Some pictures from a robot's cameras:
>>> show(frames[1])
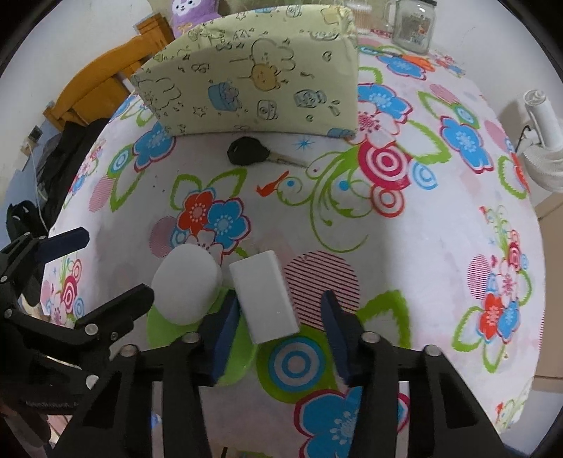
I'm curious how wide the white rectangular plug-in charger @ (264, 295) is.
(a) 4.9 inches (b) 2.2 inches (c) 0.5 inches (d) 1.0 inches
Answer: d
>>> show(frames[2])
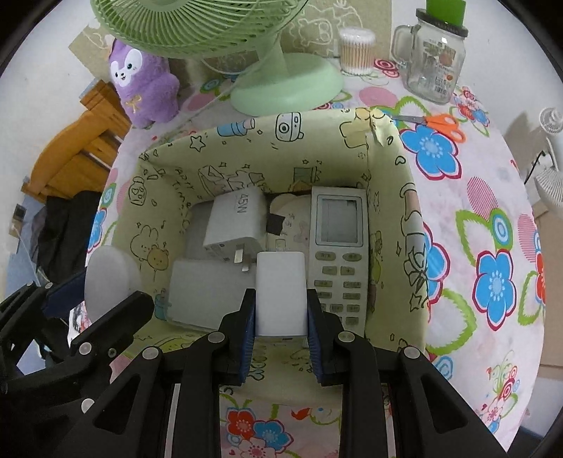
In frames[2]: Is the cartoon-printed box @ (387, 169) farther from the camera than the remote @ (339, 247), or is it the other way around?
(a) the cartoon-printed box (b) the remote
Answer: b
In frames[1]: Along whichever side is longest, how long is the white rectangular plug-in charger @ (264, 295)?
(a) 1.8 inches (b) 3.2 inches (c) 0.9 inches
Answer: a
